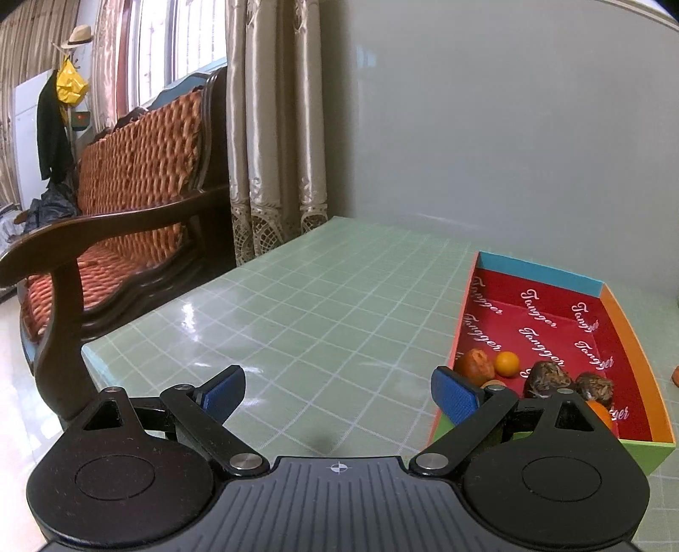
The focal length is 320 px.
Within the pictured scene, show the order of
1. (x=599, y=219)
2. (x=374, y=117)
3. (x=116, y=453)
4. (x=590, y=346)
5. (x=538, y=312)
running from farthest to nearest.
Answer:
(x=374, y=117) > (x=599, y=219) > (x=538, y=312) > (x=590, y=346) > (x=116, y=453)

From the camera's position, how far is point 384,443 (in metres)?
0.186

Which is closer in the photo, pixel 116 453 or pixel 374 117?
pixel 116 453

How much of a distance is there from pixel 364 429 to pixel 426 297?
19.3 centimetres

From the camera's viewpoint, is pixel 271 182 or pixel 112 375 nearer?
pixel 112 375

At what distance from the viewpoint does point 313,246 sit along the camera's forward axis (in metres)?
0.490

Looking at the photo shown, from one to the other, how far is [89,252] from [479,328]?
137.0 centimetres

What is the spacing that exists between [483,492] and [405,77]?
64.0cm

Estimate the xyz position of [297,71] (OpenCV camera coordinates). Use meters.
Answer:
(-0.084, -0.447, 0.522)

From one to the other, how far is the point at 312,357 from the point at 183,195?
0.583 meters

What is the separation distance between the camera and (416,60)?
1.528ft

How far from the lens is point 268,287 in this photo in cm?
37.2

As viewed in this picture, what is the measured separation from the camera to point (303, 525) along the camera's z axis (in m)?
0.043

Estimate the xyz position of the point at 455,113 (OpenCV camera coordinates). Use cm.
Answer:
(20.9, -32.3, 47.6)

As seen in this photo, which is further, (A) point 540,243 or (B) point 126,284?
(B) point 126,284

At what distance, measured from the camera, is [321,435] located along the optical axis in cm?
19.1

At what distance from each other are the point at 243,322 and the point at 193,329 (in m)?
0.053

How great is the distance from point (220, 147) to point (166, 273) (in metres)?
0.321

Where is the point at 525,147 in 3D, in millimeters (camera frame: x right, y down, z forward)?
(319, -248, 432)

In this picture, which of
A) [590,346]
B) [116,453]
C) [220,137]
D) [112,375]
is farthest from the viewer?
[220,137]

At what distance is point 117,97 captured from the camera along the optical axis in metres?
1.148

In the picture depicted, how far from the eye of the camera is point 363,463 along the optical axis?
0.061 meters

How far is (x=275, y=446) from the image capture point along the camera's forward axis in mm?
181
